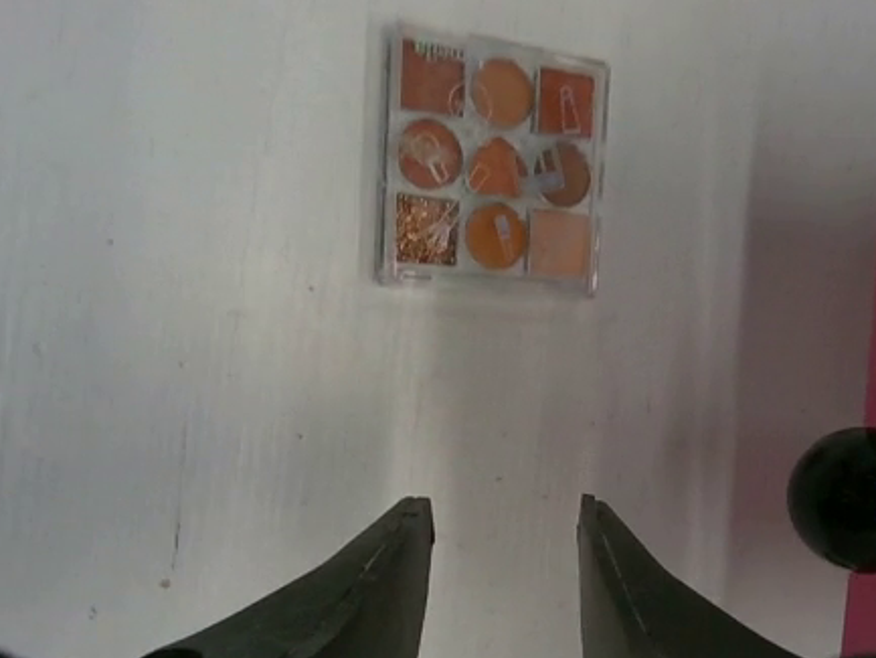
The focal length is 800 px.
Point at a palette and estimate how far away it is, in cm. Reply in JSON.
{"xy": [496, 124], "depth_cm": 23.0}
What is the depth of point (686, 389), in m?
0.274
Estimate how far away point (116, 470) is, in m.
0.203
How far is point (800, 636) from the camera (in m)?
0.311
